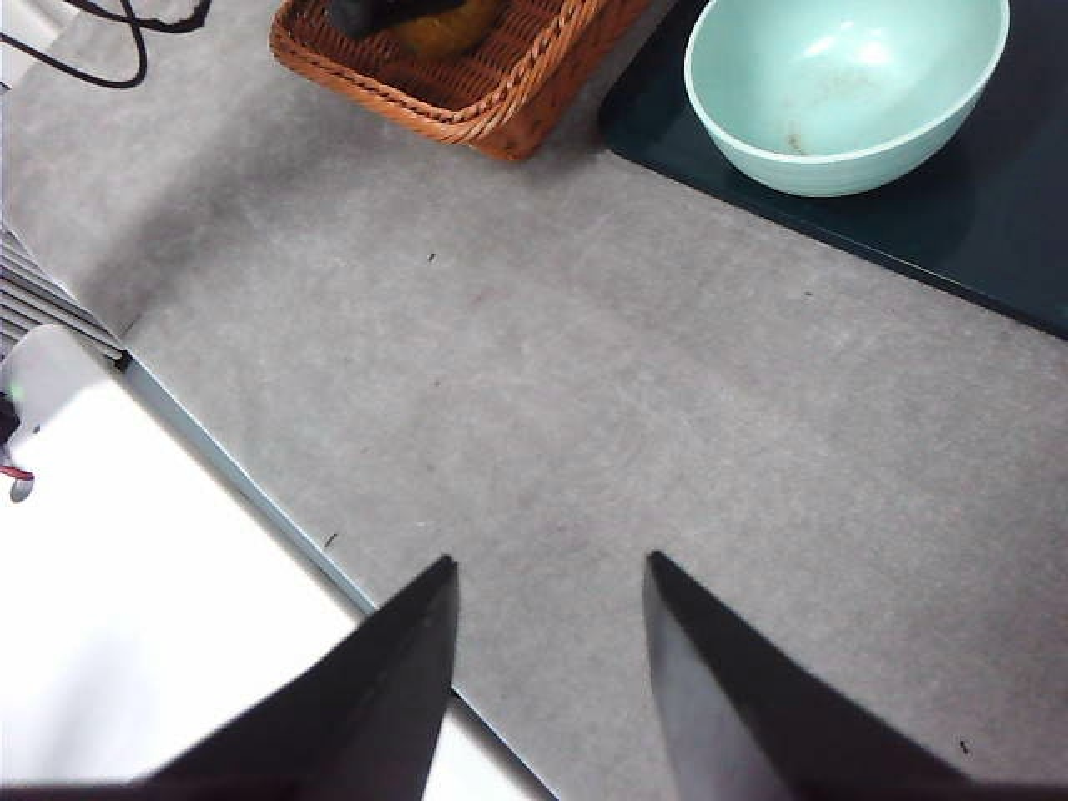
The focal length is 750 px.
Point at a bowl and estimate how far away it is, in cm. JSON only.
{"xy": [825, 99], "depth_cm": 35.3}
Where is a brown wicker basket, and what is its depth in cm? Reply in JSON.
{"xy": [494, 99], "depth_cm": 34.8}
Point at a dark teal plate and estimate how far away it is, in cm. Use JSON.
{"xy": [973, 224], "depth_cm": 30.8}
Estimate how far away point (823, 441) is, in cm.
30.2
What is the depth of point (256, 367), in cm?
42.6
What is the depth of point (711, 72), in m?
0.329
